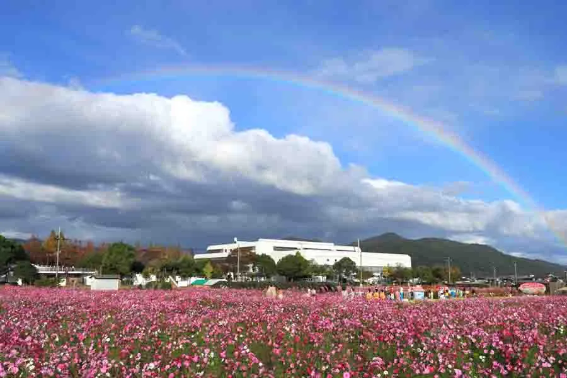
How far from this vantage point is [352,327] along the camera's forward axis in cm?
1453

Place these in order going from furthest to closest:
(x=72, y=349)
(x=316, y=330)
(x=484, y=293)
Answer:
1. (x=484, y=293)
2. (x=316, y=330)
3. (x=72, y=349)

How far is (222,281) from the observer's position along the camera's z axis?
6731 centimetres

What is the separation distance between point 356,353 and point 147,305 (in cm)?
1200

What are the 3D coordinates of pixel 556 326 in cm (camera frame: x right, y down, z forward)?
(737, 370, 1408)

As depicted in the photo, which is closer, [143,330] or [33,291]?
[143,330]

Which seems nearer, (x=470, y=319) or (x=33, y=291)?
(x=470, y=319)

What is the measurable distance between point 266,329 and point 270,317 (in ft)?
7.06

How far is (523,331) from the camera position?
1218cm

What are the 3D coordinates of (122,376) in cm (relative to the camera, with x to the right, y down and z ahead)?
(-259, 301, 838)

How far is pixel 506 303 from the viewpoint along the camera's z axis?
85.4 feet

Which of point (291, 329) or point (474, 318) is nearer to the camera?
point (291, 329)

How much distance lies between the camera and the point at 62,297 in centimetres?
2706

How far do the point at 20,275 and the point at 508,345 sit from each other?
204ft

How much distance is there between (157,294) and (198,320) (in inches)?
600

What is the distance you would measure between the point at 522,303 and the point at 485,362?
1674 centimetres

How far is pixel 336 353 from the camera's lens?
10508 millimetres

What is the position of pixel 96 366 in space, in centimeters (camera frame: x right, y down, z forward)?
(-293, 278, 815)

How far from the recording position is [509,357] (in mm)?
9711

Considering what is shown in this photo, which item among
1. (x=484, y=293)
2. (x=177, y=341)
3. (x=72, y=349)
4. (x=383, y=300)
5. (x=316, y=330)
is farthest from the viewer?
(x=484, y=293)

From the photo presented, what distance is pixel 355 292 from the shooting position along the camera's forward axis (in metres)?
43.7

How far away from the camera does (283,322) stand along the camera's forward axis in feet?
49.0

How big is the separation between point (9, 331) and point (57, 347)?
3471mm
